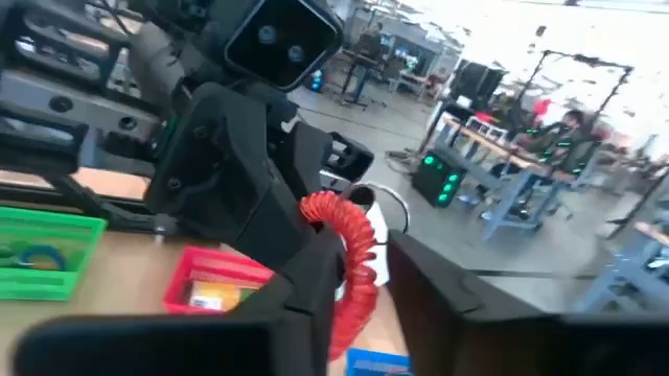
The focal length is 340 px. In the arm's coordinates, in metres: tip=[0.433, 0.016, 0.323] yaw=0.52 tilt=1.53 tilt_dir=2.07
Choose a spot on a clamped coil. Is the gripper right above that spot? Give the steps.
Clamped coil: at (350, 260)
Where the gripper would land: (366, 243)
Gap right in the image ≈ -0.003 m
Gap up in the image ≈ -0.004 m
Image right, in the arm's axes = (cos(yaw), sin(yaw)) = (cos(0.52), sin(0.52)) = (0.868, 0.497)
Image up, in the arm's axes = (-sin(yaw), cos(yaw)) = (-0.497, 0.868)
Move = gap right × image right + gap up × image up = -0.003 × (0.868, 0.497) + (-0.004) × (-0.497, 0.868) = (-0.001, -0.005) m
Goal = tip + move = (0.433, 0.016) + (-0.001, -0.005) = (0.432, 0.011) m
Distance to move = √((-0.001)² + (-0.005)²) = 0.005 m
Lined up (within 0.02 m)? 0.005 < 0.02, so yes
